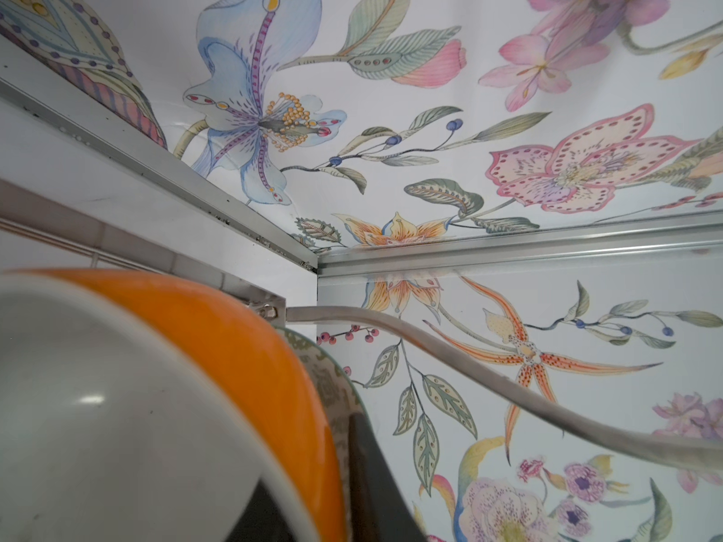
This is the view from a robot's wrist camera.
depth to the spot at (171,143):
8.5 in
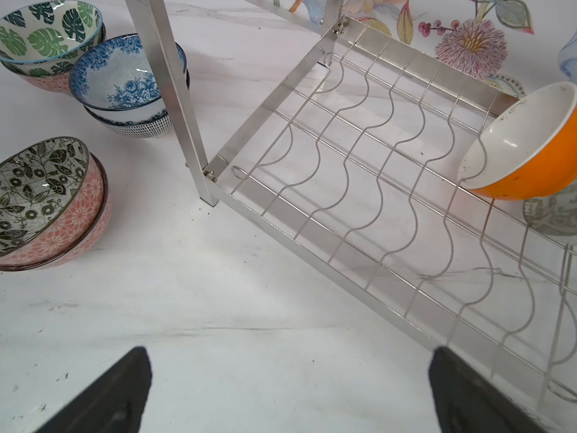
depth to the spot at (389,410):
10.2 in
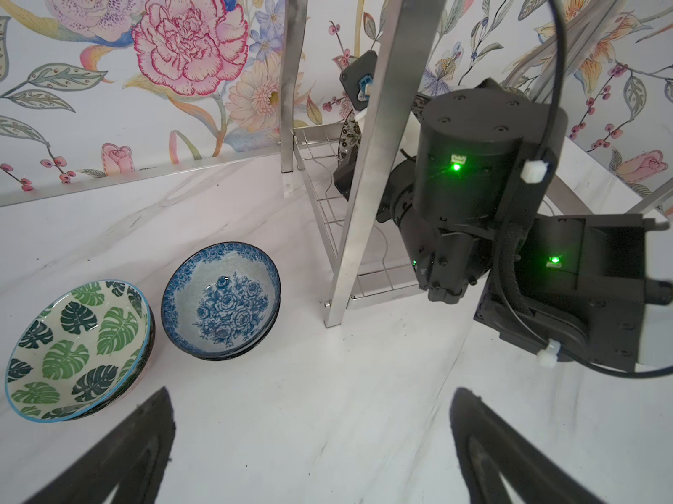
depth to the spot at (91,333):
11.2 in
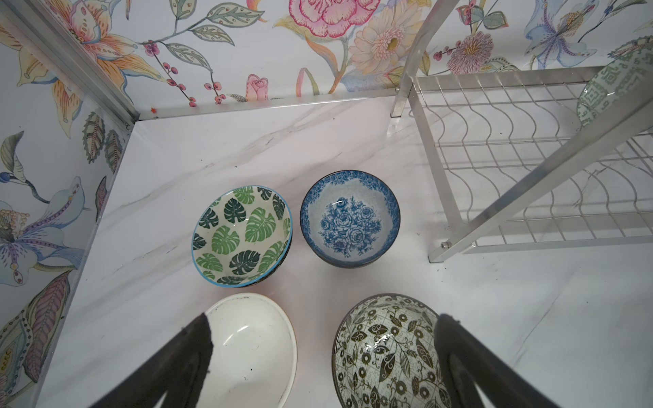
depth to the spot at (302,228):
10.4 in
